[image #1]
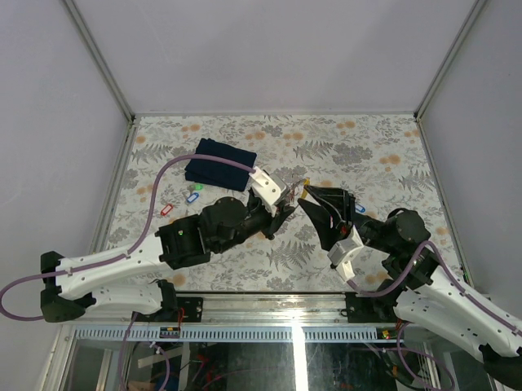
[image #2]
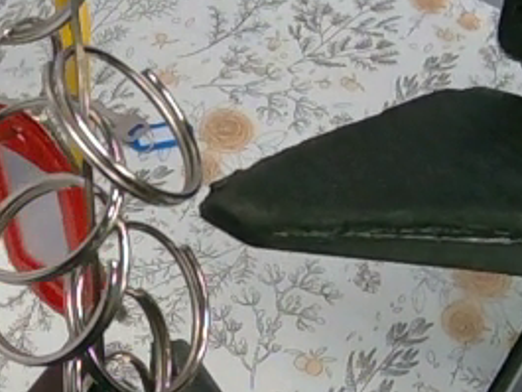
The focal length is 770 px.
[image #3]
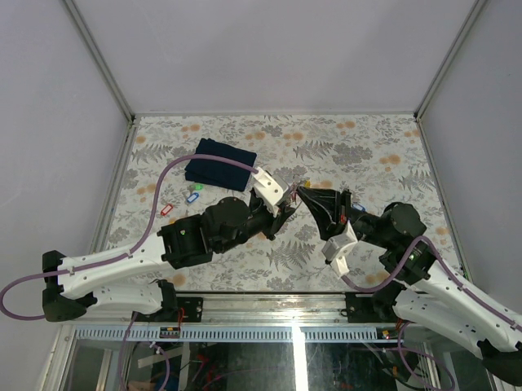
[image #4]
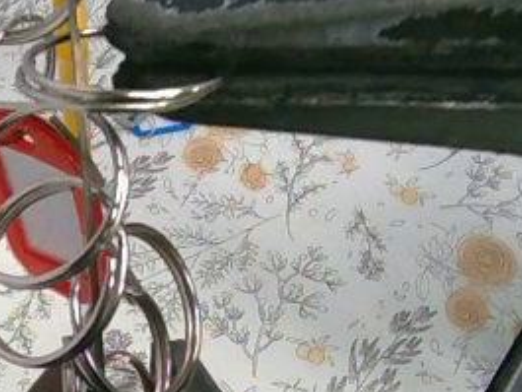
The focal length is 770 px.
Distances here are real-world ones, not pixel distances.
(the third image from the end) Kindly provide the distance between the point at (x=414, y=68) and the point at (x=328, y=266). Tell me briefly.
Just about 20 cm.
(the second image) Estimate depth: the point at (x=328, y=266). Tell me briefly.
About 52 cm from the camera.
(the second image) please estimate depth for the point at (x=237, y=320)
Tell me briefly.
About 49 cm.
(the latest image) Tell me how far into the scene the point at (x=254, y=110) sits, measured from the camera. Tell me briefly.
Approximately 8 cm.
